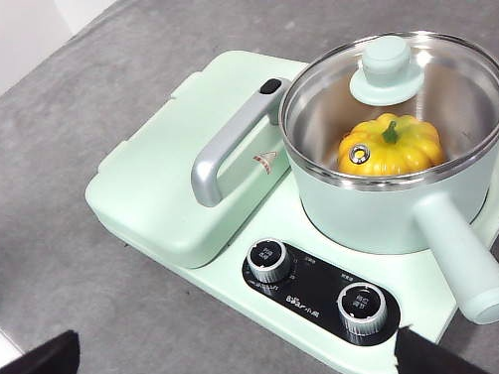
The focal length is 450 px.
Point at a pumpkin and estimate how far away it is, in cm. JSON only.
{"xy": [392, 146], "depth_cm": 34.8}
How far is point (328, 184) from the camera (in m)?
0.314
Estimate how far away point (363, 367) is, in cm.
31.0
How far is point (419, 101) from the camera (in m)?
0.358
